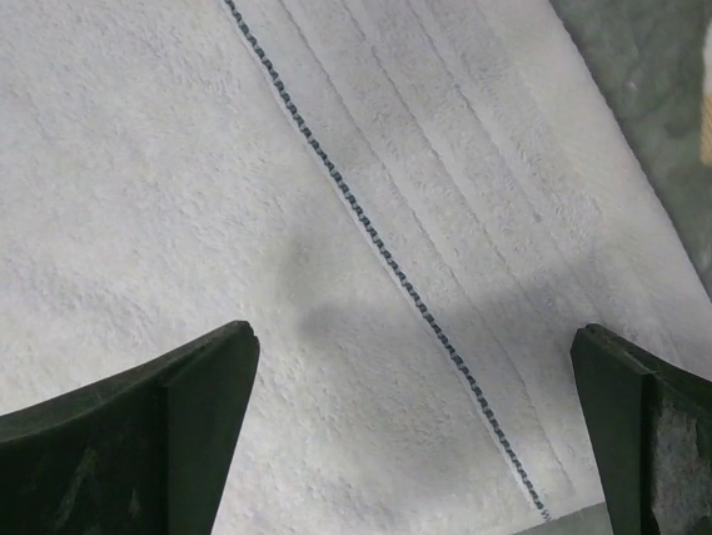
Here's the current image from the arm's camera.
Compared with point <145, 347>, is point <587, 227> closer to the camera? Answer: yep
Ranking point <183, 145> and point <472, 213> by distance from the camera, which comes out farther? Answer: Point <183, 145>, it's more distant.
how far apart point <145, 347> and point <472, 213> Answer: approx 120 millimeters
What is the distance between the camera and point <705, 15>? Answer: That's 119 millimeters.
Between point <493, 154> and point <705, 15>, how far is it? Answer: ~60 millimeters
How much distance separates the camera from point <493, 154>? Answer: Looks like 142 millimeters.
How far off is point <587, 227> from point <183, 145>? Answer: roughly 121 millimeters
